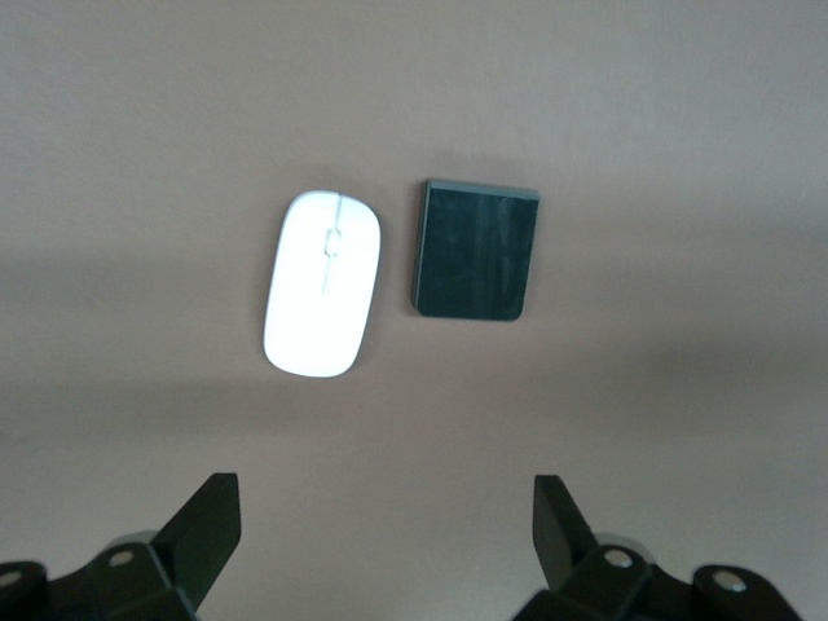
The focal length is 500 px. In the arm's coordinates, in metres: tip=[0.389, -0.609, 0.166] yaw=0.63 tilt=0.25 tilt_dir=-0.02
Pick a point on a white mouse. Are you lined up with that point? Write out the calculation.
White mouse: at (329, 239)
Where the gripper would land: (353, 363)
Error right in the picture ≈ -0.010 m
Error up in the picture ≈ 0.074 m
Picture right, in the arm's axes = (cos(yaw), sin(yaw)) = (cos(0.63), sin(0.63)) = (0.808, 0.589)
Picture up, in the arm's axes = (-sin(yaw), cos(yaw)) = (-0.589, 0.808)
Move = error right × picture right + error up × picture up = -0.010 × (0.808, 0.589) + 0.074 × (-0.589, 0.808) = (-0.052, 0.054) m
Target = tip + move = (0.389, -0.609) + (-0.052, 0.054) = (0.337, -0.555) m
Distance to move = √((-0.052)² + 0.054²) = 0.075 m
Lined up (within 0.02 m)? 0.075 ≥ 0.02, so no
